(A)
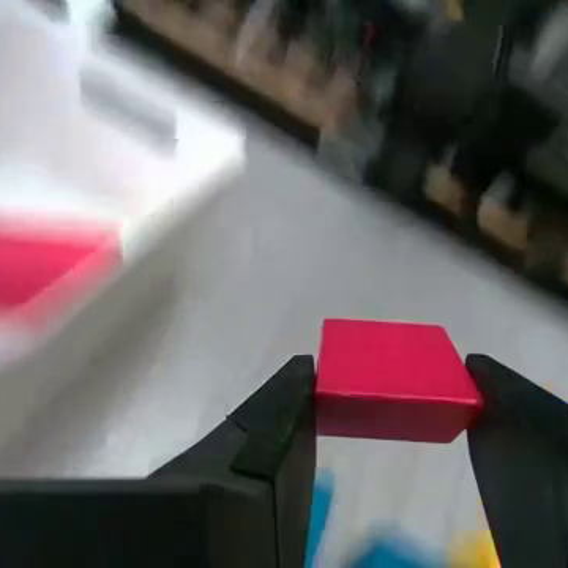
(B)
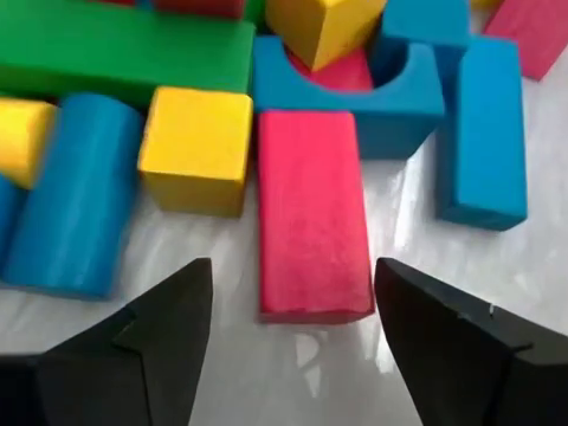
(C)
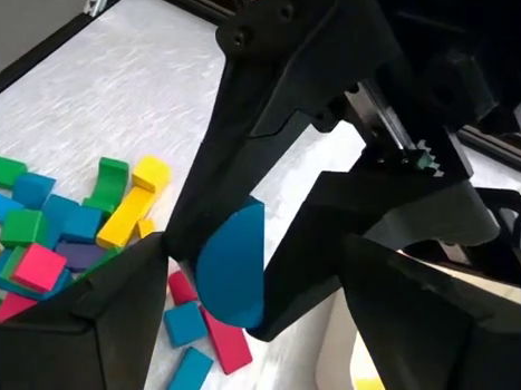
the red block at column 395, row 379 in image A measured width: 1.1 in
